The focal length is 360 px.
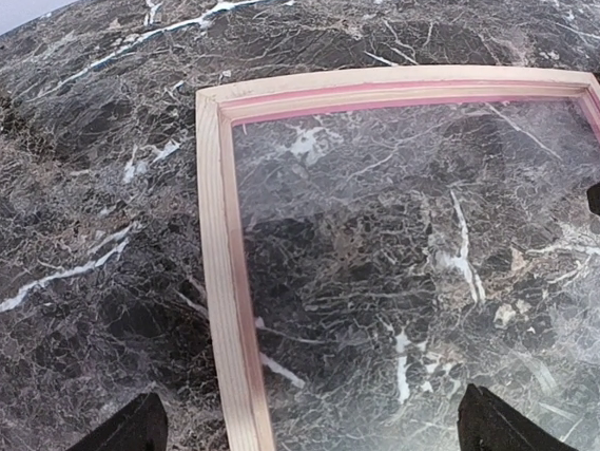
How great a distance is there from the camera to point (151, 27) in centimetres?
26.3

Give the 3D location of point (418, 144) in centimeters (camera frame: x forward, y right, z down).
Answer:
(22.2, 7.6, -5.3)

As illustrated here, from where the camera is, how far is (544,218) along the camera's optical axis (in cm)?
20.5

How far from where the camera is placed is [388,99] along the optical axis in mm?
226

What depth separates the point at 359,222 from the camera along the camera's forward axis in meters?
0.20

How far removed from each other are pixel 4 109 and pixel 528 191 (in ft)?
1.43

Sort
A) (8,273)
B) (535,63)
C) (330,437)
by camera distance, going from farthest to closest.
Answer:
1. (535,63)
2. (8,273)
3. (330,437)

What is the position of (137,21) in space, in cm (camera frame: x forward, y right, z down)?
(26.7, -14.6, -18.2)

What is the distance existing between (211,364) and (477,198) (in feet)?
0.61

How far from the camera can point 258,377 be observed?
0.575 ft

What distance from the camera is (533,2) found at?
0.29 m

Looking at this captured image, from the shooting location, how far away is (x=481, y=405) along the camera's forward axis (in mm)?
79

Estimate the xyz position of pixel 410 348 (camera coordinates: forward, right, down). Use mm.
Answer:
(182, 60, 66)

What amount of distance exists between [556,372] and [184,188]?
260mm

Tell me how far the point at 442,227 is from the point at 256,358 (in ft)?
0.42

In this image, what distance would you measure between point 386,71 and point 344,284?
0.14 metres

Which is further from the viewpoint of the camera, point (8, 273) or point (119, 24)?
point (119, 24)

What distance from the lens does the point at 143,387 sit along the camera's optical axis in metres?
0.17

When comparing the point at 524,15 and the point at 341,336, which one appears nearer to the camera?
the point at 341,336

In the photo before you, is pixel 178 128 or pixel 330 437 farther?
pixel 178 128

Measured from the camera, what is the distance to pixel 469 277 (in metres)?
0.19

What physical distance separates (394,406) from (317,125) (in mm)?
174

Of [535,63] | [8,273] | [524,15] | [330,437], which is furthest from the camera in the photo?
[524,15]
